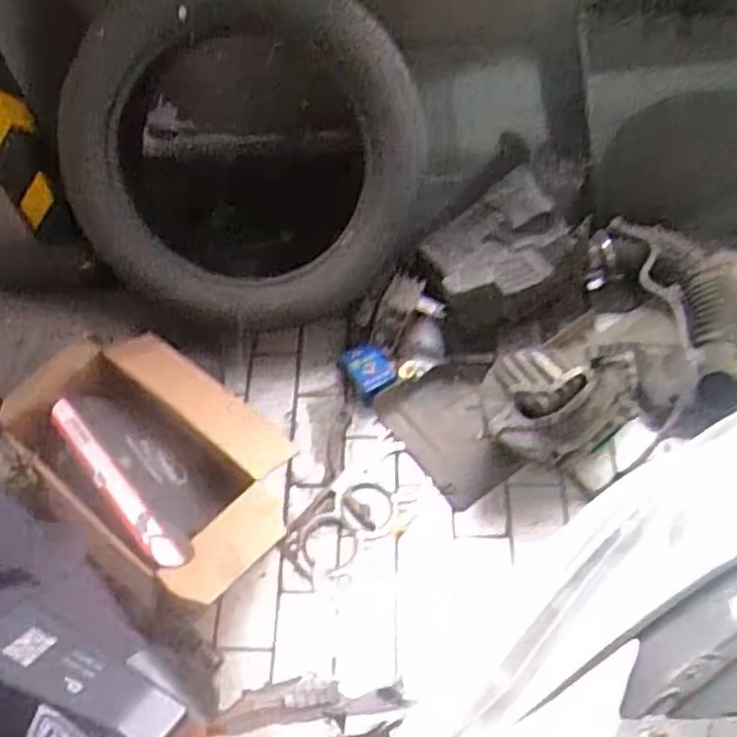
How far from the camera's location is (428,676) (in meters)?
1.149

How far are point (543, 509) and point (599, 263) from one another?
0.550m

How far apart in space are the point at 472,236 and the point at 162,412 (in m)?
0.728

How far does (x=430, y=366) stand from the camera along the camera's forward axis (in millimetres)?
1496

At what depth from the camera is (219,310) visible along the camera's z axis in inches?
57.86

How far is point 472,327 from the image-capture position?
4.843 ft

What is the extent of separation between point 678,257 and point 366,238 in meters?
0.644

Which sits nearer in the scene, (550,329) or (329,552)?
(329,552)

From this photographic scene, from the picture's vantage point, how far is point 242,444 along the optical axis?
1207 mm

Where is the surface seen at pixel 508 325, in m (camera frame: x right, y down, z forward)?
(0.287, -0.089, 1.497)

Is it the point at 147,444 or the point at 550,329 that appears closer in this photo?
the point at 147,444

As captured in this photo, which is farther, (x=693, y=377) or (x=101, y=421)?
(x=693, y=377)

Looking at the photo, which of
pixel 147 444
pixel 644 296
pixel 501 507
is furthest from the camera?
pixel 644 296

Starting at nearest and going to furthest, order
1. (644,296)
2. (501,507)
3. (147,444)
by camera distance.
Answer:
(147,444) → (501,507) → (644,296)

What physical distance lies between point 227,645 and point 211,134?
1.134m

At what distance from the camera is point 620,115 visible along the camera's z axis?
1.806m

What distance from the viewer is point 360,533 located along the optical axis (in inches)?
52.54

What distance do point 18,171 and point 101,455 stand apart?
0.564 metres

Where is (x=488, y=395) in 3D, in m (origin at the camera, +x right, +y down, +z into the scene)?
(0.212, 0.047, 1.286)

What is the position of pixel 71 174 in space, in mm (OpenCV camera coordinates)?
(-533, -348, 1308)

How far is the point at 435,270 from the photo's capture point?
4.899 ft

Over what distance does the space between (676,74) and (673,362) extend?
758 mm

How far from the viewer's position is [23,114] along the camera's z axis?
125.0 cm
